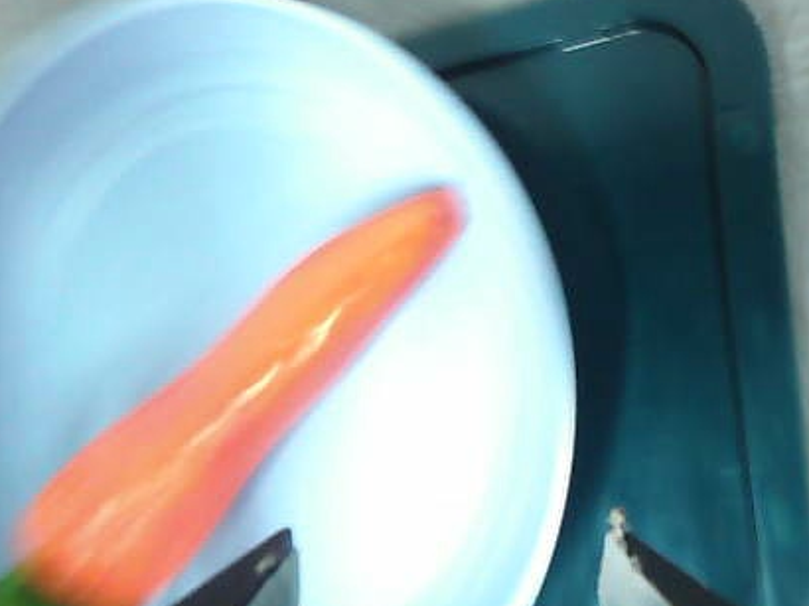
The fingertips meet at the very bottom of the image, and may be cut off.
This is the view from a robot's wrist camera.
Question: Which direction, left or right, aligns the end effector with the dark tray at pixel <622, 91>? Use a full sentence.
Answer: To reach the dark tray at pixel <622, 91>, the hand has to go right.

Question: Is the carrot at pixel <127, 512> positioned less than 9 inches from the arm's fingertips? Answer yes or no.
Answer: Yes

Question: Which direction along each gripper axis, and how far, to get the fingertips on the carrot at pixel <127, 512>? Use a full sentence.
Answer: In the end effector's own frame, reaching the carrot at pixel <127, 512> takes a move of 7.7 centimetres left, 3.3 centimetres down and 8.0 centimetres forward.

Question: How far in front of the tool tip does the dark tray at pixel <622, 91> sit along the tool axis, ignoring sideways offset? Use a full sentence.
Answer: In the pointing direction, the distance still to close between the jaws and the dark tray at pixel <622, 91> is 9.9 centimetres.

